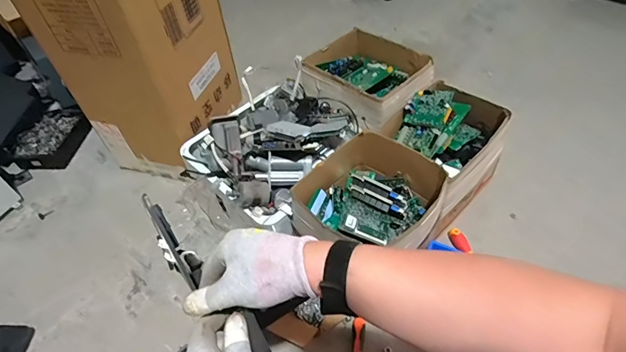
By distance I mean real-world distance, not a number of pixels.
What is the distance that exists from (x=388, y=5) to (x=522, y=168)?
97.3 cm

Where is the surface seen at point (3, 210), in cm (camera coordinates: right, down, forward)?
(-93.8, 10.4, 118.5)

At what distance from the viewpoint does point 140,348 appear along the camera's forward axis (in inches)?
36.59

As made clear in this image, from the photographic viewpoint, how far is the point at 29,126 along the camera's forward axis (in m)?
1.366

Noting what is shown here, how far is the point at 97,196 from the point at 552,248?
4.413 feet

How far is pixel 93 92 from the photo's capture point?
1042 millimetres

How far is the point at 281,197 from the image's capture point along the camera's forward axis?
94.0 cm

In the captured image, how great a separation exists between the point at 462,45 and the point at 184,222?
1335 millimetres

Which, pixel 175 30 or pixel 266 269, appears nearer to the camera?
pixel 266 269

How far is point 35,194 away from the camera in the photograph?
4.157 ft

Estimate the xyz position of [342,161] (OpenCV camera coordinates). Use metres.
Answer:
(0.074, -0.035, 0.972)

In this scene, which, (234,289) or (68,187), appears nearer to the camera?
(234,289)

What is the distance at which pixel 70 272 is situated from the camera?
1125mm

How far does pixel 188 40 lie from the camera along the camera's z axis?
3.388 feet

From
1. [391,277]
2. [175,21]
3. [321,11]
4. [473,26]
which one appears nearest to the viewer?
[391,277]

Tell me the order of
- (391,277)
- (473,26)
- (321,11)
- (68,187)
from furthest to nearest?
(321,11) > (473,26) > (68,187) > (391,277)

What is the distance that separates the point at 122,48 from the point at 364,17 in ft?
3.828

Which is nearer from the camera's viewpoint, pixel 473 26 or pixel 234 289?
pixel 234 289

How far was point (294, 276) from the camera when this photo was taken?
1.154 feet

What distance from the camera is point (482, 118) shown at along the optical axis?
1034mm

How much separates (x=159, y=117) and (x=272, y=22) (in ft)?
3.500

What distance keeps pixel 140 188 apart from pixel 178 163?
19.4 cm

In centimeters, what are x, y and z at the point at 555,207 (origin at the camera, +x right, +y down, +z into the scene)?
(65.9, 8.5, 106.1)
